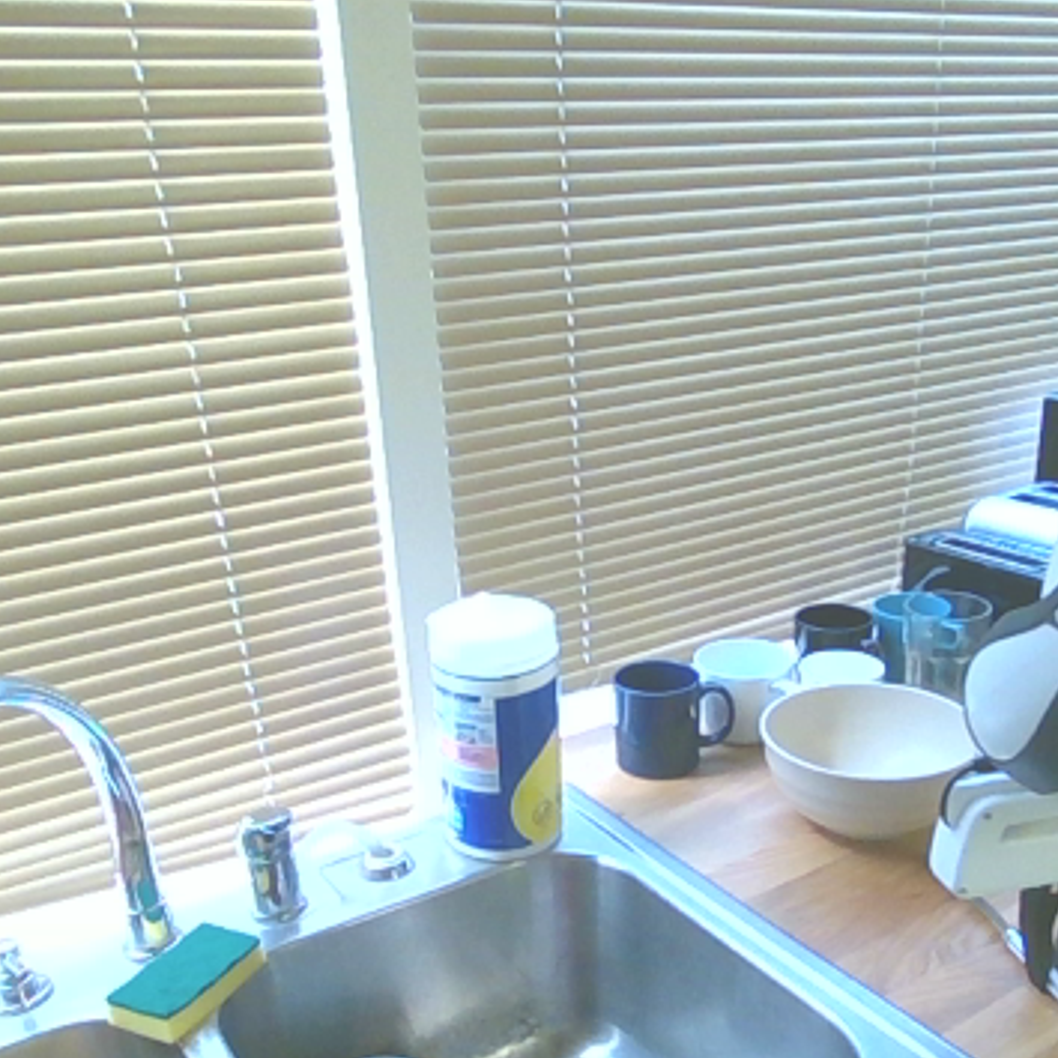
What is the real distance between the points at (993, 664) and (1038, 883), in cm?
22.8
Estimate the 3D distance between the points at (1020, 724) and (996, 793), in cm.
15.3
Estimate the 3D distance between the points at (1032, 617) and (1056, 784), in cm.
8.9
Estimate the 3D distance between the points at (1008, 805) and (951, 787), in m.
0.037
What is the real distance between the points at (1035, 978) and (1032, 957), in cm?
1.7
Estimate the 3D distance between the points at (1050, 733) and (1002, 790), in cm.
16.5
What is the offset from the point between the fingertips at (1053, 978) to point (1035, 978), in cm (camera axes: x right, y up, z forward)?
-2.0, 0.4, -1.8
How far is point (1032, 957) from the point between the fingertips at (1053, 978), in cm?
4.0
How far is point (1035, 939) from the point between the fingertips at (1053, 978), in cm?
5.6
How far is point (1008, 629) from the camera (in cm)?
63.3
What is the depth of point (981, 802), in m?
0.752
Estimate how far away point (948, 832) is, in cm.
77.0
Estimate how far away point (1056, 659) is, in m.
0.593
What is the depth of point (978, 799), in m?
0.754
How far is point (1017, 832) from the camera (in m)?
0.769
